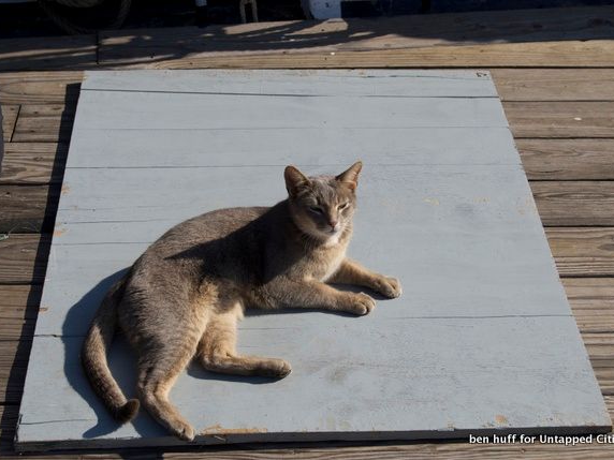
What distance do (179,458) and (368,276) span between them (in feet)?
3.02

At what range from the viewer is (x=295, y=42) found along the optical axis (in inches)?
189

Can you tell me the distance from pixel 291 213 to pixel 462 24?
6.81ft

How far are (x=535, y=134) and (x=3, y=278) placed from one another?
2.30 meters

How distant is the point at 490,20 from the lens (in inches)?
196

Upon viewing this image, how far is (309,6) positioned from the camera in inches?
198

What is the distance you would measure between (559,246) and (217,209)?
1289 mm

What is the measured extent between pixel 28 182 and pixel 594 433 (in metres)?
2.35

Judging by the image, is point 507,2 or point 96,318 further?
point 507,2

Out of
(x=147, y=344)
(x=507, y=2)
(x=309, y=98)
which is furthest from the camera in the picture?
(x=507, y=2)

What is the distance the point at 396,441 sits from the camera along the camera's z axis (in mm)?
2929

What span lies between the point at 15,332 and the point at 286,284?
0.92 metres

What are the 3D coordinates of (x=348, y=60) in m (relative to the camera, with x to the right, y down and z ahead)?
(0.20, -0.81, 4.69)

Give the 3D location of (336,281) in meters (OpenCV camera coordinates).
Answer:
(0.10, 0.18, 3.44)

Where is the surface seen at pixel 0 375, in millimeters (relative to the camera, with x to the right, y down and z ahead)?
(-972, 463, 3102)

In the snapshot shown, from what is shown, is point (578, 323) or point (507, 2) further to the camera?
point (507, 2)

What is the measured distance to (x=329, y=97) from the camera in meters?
4.38

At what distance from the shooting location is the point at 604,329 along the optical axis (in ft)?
10.9

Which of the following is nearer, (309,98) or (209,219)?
(209,219)

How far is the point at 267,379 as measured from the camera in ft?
9.99

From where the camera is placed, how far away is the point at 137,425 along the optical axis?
288cm

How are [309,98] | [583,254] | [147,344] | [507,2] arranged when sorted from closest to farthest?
[147,344]
[583,254]
[309,98]
[507,2]

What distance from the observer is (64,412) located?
291cm
